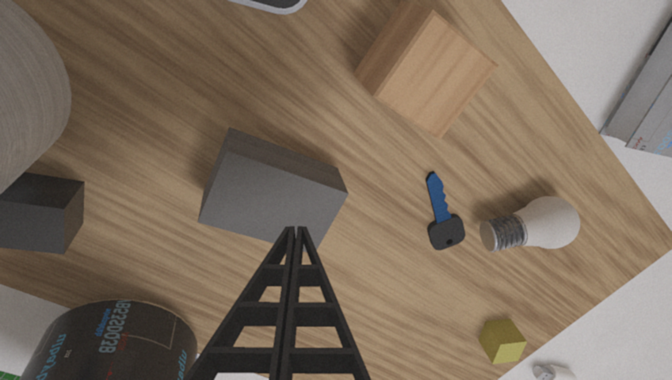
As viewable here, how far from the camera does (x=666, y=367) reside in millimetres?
343

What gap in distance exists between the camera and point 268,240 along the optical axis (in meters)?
0.165

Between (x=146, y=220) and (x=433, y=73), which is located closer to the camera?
(x=433, y=73)

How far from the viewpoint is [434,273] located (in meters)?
0.228

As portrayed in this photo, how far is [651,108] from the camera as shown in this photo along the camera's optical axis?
17.6 centimetres

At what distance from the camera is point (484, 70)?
13.6cm

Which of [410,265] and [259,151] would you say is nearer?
[259,151]

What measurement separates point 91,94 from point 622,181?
26.3cm

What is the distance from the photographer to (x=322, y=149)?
6.88 inches

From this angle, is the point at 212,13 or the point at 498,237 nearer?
the point at 212,13

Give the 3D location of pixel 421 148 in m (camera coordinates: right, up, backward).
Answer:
(0.040, 0.019, -0.184)

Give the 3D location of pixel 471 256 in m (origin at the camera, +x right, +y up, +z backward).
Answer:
(0.078, -0.039, -0.227)

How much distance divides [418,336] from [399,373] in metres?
0.036

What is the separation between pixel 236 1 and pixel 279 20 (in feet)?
0.058

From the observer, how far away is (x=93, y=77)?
14.3 centimetres

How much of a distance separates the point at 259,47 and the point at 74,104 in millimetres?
72

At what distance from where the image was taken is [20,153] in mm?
114
